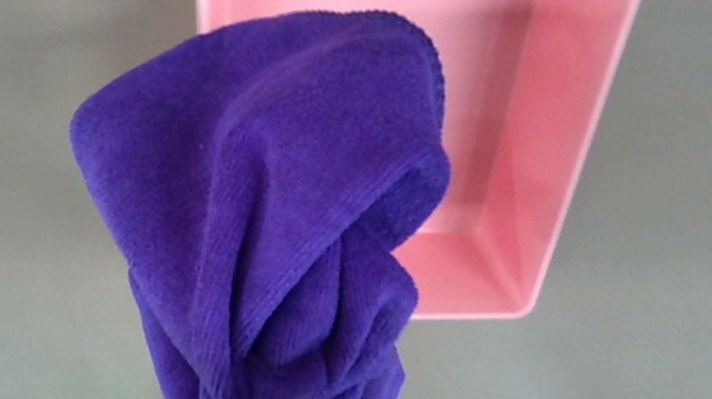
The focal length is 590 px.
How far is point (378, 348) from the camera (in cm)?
14.1
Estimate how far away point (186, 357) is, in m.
0.134
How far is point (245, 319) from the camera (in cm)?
13.0
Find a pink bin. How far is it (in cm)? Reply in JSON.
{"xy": [596, 61], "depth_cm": 35.6}
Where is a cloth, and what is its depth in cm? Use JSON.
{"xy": [277, 244], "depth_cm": 12.8}
